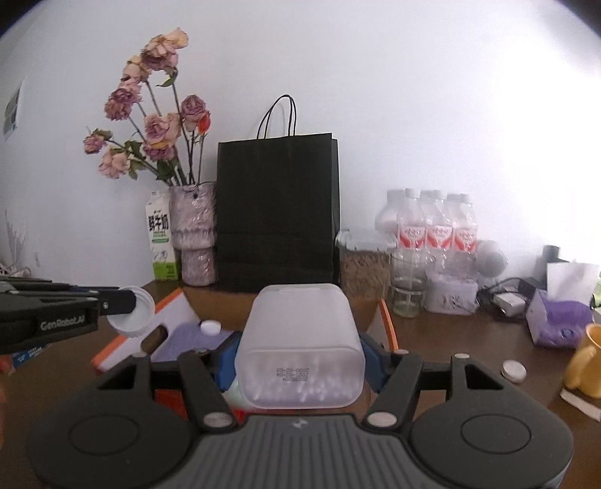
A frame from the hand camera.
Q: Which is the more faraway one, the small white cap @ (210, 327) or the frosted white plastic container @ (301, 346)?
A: small white cap
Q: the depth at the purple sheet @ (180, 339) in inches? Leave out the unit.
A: 14.3
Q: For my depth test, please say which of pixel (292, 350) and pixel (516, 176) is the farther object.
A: pixel (516, 176)
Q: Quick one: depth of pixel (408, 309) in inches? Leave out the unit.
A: 19.5
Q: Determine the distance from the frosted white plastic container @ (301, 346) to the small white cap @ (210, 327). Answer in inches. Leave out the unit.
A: 12.4
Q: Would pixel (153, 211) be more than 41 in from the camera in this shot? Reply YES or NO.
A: NO.
